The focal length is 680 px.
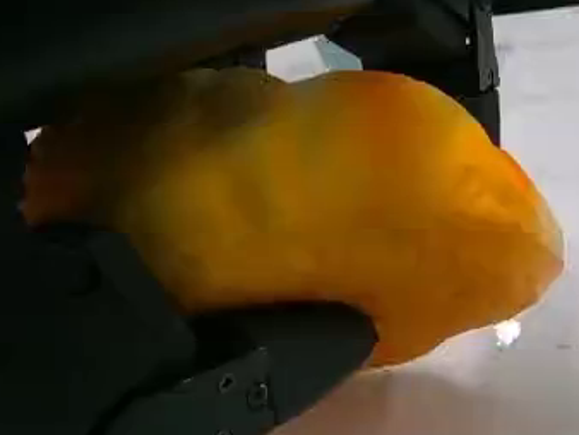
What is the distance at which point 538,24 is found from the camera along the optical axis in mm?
435

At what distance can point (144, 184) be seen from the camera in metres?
0.10

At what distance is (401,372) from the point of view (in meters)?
0.19

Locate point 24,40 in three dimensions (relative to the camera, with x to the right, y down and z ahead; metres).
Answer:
(-0.022, -0.015, 0.060)

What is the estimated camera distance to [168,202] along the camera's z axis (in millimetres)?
94

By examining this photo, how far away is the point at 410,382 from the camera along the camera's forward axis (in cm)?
18.4

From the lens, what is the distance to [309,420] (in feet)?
0.60

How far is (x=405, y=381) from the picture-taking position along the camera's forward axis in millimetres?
185

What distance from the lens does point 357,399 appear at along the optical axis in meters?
0.18

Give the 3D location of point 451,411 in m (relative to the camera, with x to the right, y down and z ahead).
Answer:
(0.041, 0.050, 0.171)

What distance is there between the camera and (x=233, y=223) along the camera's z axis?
0.311 ft
